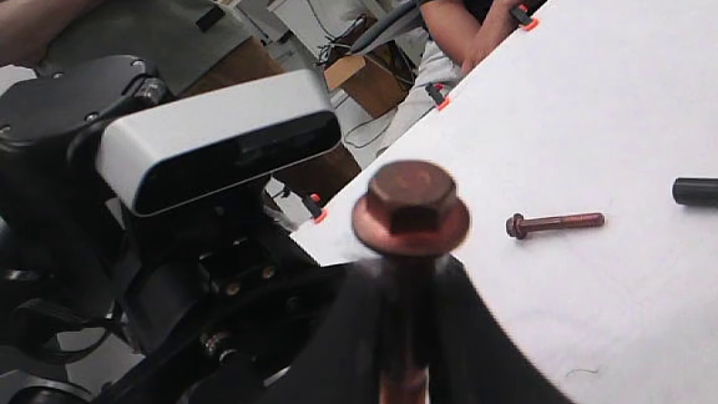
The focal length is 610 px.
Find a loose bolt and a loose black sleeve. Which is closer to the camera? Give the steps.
Loose bolt: at (555, 225), depth ≈ 42.4 cm
Loose black sleeve: at (707, 191), depth ≈ 36.0 cm
Depths: 36.0 < 42.4
Answer: loose black sleeve
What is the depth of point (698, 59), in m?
0.455
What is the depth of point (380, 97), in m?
1.870
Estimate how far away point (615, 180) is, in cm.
42.7
